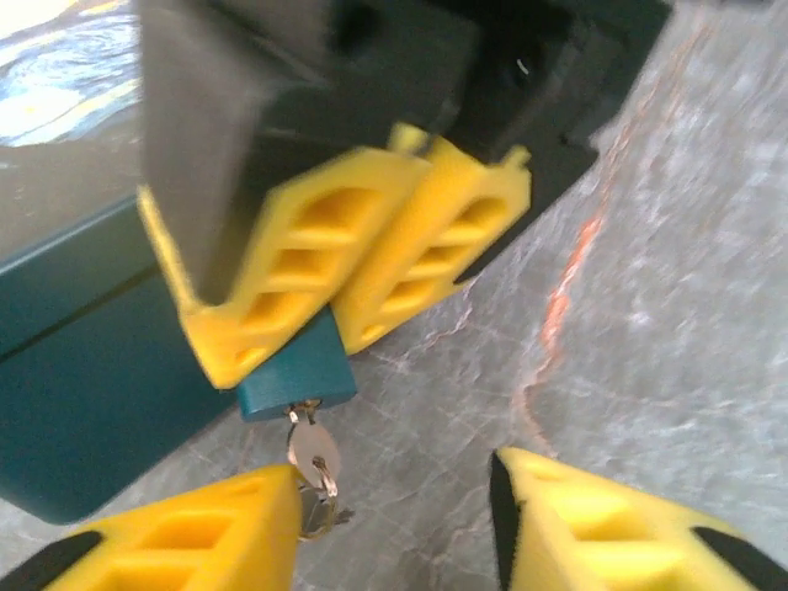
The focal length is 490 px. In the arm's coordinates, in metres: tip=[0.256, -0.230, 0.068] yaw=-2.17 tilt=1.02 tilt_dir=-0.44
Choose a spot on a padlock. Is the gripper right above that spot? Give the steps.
Padlock: pixel (294, 378)
Going straight down, the gripper lands at: (449, 514)
Gap right in the picture ≈ -0.019 m
Gap up in the picture ≈ 0.019 m
Picture right, in the arm's axes = (cos(yaw), sin(yaw)) = (cos(-2.17), sin(-2.17)) = (-0.564, -0.826)
Picture up, in the arm's axes = (-sin(yaw), cos(yaw)) = (0.826, -0.564)
Move = gap right * picture right + gap up * picture up = -0.019 * (-0.564, -0.826) + 0.019 * (0.826, -0.564) = (0.026, 0.005) m
New position = tip + move = (0.256, -0.230) + (0.026, 0.005) = (0.282, -0.225) m
Length of the move = sqrt(0.026^2 + 0.005^2) = 0.026 m
Lined up (within 0.02 m)? 0.026 >= 0.02, so no
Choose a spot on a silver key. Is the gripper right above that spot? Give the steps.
Silver key: pixel (307, 447)
Going straight down, the gripper lands at: (449, 514)
Gap right in the picture ≈ -0.018 m
Gap up in the picture ≈ 0.007 m
Picture right, in the arm's axes = (cos(yaw), sin(yaw)) = (cos(-2.17), sin(-2.17)) = (-0.564, -0.826)
Picture up, in the arm's axes = (-sin(yaw), cos(yaw)) = (0.826, -0.564)
Move = gap right * picture right + gap up * picture up = -0.018 * (-0.564, -0.826) + 0.007 * (0.826, -0.564) = (0.016, 0.011) m
New position = tip + move = (0.256, -0.230) + (0.016, 0.011) = (0.272, -0.219) m
Length of the move = sqrt(0.016^2 + 0.011^2) = 0.019 m
Lined up (within 0.02 m)? 0.019 < 0.02, so yes
